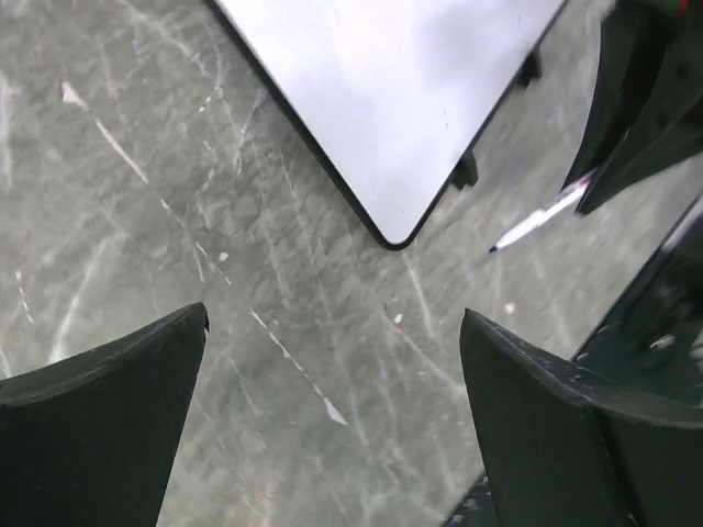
In terms of distance from the camera, does pixel x=431, y=310 exceed pixel x=612, y=314?
No

Of pixel x=157, y=309 and pixel x=17, y=432, which is a longer way from the camera?
pixel x=157, y=309

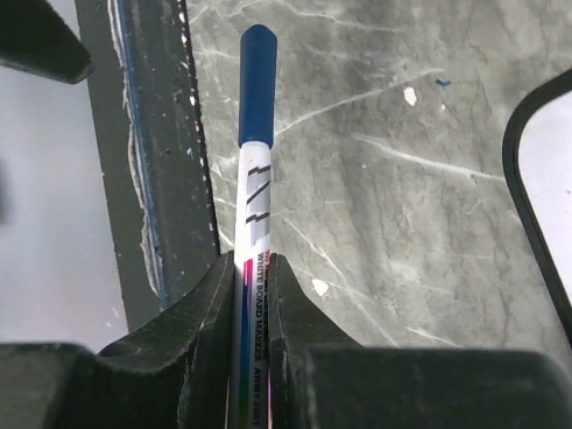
In terms of distance from the camera, does pixel x=260, y=243 exceed pixel x=426, y=323?
No

Of pixel x=188, y=336 and pixel x=136, y=154, which is a longer way from the camera?
pixel x=136, y=154

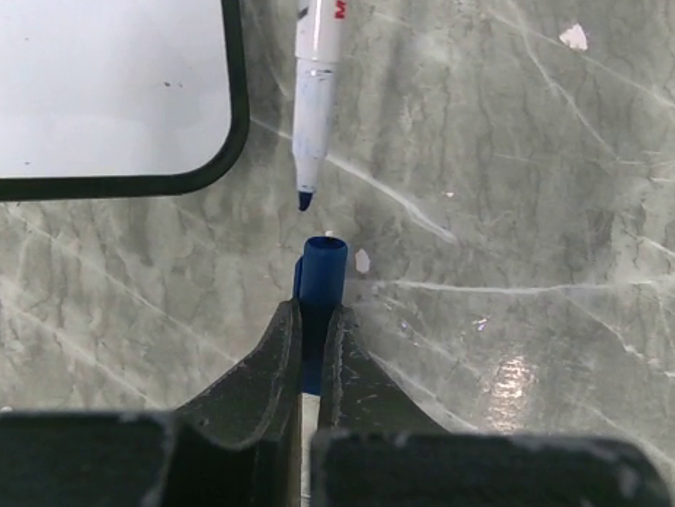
In terms of distance from the camera, does pixel x=157, y=85 exceed pixel x=100, y=313?
No

Of pixel x=427, y=133 and pixel x=225, y=389, which is a longer way from the camera?
pixel x=427, y=133

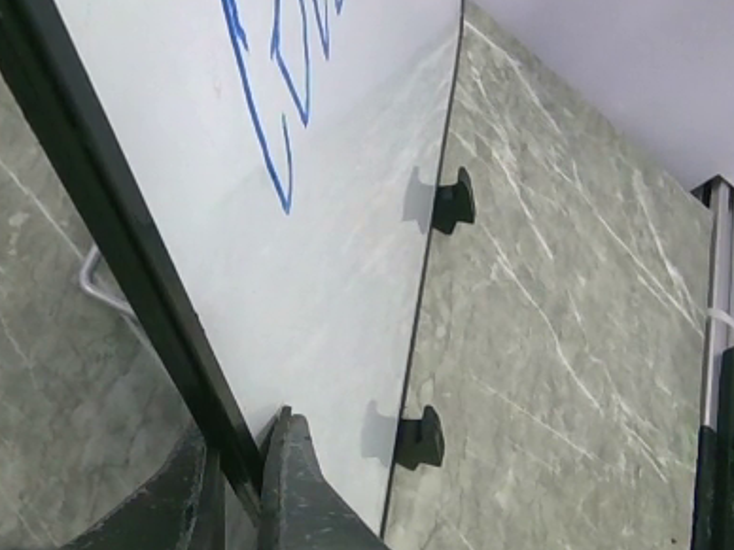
In terms of distance from the camera, does pixel x=269, y=418 exceed pixel x=681, y=154?
No

Of pixel x=674, y=210 and pixel x=500, y=488, which is a longer way from the camera?
pixel x=674, y=210

